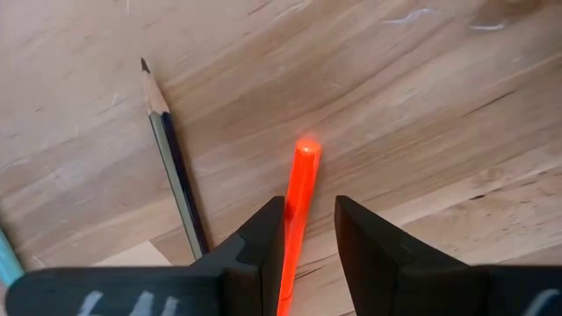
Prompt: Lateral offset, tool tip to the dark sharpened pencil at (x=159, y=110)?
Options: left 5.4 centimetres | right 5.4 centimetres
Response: left 5.4 centimetres

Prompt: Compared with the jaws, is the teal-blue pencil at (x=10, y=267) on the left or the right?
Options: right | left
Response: left

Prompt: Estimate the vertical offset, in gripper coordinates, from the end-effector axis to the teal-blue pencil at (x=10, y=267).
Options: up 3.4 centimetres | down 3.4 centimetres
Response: down 3.4 centimetres

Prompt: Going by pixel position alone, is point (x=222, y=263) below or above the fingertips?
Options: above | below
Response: below

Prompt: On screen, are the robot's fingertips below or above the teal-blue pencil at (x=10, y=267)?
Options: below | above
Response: above

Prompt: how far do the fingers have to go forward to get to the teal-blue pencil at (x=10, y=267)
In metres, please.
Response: 0.006 metres

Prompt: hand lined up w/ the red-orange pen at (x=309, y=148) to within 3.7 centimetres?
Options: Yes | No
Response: Yes

